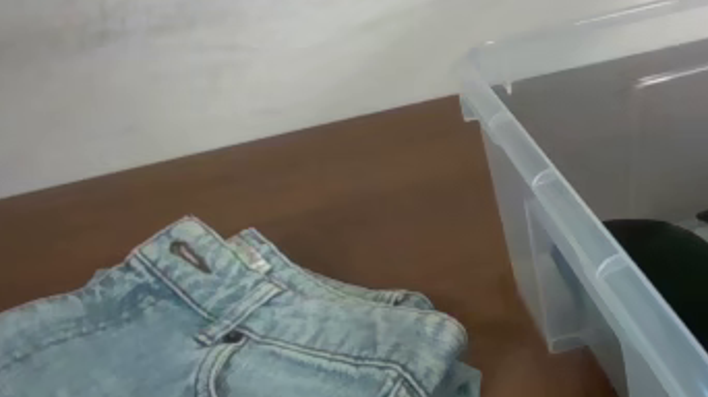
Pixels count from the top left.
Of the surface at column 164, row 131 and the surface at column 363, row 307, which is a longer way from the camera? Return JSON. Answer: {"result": "surface at column 164, row 131"}
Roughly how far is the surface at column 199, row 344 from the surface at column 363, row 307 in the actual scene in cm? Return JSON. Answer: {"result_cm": 8.3}
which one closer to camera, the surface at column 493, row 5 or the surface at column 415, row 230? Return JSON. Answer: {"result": "surface at column 415, row 230"}
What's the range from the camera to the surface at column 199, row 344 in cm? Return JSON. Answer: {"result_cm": 33.6}
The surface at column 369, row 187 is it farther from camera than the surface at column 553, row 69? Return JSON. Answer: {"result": true}
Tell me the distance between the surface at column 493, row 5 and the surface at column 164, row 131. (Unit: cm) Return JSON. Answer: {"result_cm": 32.0}
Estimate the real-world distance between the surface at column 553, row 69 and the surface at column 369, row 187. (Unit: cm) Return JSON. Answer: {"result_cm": 21.1}
